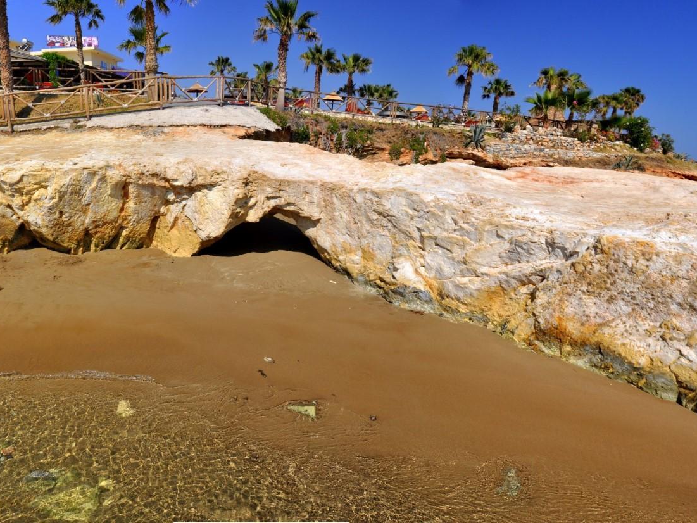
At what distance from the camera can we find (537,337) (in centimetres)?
653

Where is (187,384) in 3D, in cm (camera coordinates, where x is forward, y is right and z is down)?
(550, -189, 144)

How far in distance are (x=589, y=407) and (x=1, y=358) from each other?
7.01m

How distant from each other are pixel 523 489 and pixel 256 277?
217 inches

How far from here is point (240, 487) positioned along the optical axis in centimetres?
411

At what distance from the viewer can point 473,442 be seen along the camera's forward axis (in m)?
4.86

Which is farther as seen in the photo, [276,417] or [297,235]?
[297,235]

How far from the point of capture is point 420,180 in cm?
819

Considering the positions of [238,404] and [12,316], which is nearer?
[238,404]

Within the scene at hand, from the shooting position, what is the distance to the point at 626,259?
600 centimetres

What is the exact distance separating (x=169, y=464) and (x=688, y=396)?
539 cm

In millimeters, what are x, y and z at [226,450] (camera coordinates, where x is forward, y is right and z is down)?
(4503, -1164, 1802)

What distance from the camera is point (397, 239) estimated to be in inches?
312

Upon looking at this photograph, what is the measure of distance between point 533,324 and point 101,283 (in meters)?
6.71

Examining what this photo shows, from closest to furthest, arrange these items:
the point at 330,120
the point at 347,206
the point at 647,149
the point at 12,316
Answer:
the point at 12,316 < the point at 347,206 < the point at 330,120 < the point at 647,149

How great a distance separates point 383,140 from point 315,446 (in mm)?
22014

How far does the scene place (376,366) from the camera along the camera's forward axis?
6.08 meters

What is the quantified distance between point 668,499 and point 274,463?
3399mm

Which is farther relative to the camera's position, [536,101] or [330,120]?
[536,101]

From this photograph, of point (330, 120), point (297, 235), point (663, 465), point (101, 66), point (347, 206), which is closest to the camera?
point (663, 465)

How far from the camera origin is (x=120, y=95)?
52.0 ft

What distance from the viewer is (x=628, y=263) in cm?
598

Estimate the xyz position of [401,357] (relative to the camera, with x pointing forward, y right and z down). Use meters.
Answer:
(6.30, 0.66, 1.24)
